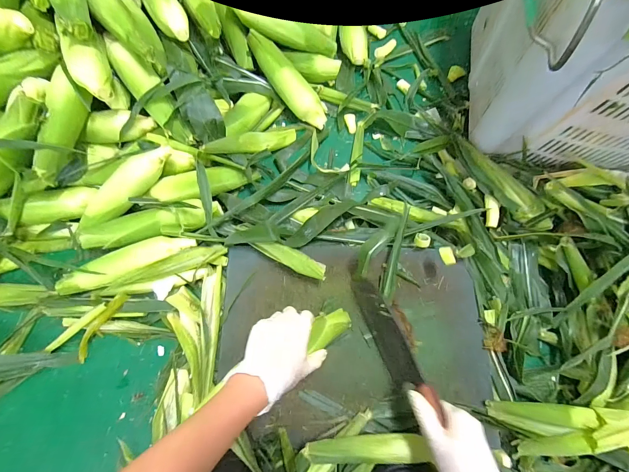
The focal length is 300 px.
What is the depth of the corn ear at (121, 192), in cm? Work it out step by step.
Endpoints: (79, 230), (167, 146)
Real size: about 21.0 cm
Apparent size = sqrt((167 - 79)^2 + (230 - 146)^2) = 122 px
Distance = focal length * real size / apparent size = 300 * 21.0 / 122 = 51.6 cm
